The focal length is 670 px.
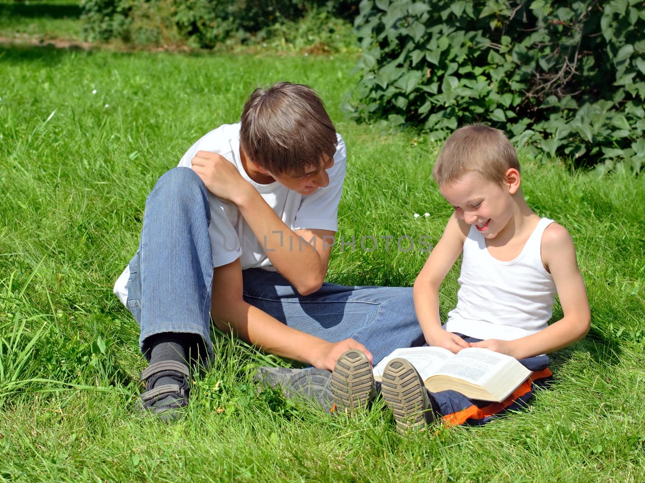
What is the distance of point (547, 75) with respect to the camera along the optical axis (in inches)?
164

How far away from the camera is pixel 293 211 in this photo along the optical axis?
2.35m

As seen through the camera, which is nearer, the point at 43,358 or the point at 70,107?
the point at 43,358

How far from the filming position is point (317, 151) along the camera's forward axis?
6.63 ft

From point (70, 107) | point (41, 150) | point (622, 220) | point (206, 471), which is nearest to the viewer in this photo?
point (206, 471)

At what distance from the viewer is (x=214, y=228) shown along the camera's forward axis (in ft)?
6.98

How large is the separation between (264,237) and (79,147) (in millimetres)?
2203

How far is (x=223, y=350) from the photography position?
2158mm

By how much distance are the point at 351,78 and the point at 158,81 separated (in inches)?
76.0

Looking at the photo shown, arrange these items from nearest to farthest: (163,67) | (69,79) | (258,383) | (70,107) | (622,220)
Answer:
(258,383), (622,220), (70,107), (69,79), (163,67)

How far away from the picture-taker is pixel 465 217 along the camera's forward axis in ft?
7.00

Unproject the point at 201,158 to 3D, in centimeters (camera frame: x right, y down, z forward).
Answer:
(-38, -26, 212)

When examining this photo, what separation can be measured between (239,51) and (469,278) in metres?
9.67

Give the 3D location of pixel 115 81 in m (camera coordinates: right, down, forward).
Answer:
(-1.85, -1.44, 5.99)

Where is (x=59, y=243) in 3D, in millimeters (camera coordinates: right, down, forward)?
(-1159, 8, 2949)

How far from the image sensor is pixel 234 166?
2136 mm

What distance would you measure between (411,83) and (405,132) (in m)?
0.40

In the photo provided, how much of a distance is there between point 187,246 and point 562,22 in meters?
3.07

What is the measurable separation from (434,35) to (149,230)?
298cm

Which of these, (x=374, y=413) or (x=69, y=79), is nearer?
(x=374, y=413)

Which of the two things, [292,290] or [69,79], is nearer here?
[292,290]

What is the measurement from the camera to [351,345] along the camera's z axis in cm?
206

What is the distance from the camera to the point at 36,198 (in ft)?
10.8
